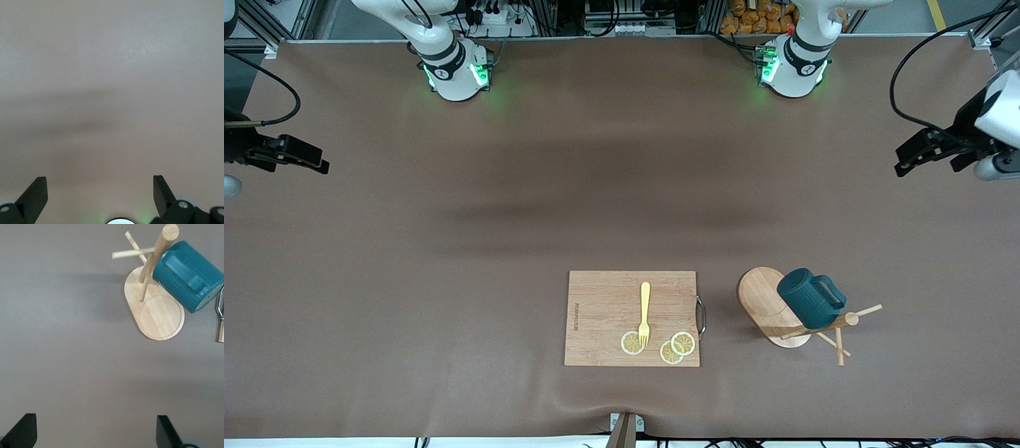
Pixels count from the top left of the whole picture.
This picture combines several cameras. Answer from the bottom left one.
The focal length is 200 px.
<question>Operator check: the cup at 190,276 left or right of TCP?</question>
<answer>Right.</answer>
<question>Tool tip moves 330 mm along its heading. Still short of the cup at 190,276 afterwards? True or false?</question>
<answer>False.</answer>
